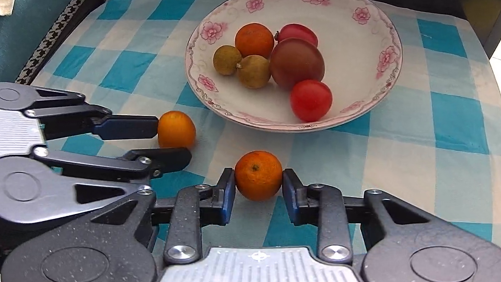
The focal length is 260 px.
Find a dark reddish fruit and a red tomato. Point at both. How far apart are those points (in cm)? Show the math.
Dark reddish fruit: at (295, 61), depth ≈ 17.9 cm
Red tomato: at (311, 96), depth ≈ 16.8 cm
Offset across the image ≈ 2.6 cm
Depth offset = 17.9 - 16.8 = 1.1 cm
Total distance = √(offset across the image² + depth offset²) = √(2.6² + 1.1²) = 2.8 cm
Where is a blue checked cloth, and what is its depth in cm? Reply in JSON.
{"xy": [436, 145], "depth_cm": 16.8}
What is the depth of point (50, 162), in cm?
9.7
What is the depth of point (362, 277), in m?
0.047
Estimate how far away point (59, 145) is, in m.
0.218
